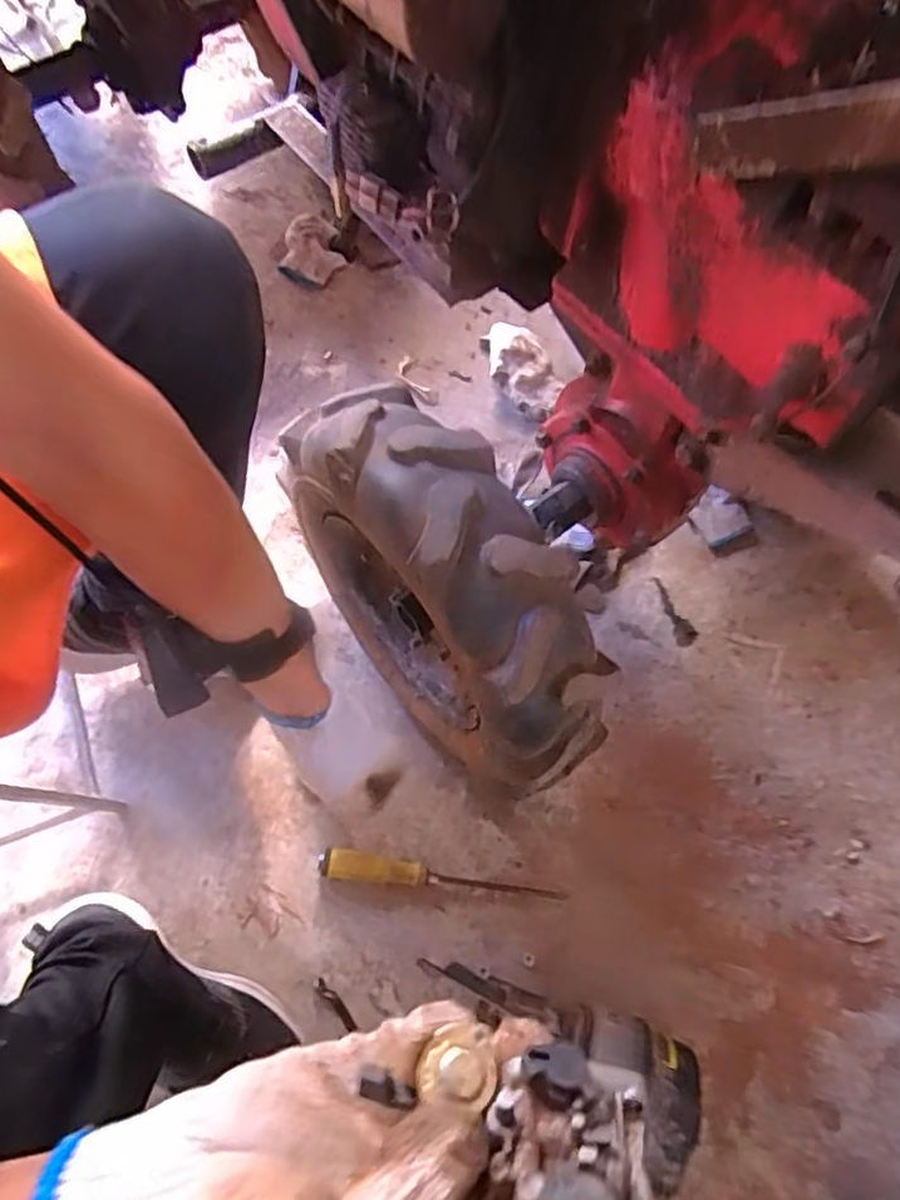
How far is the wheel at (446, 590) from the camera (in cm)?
62.7
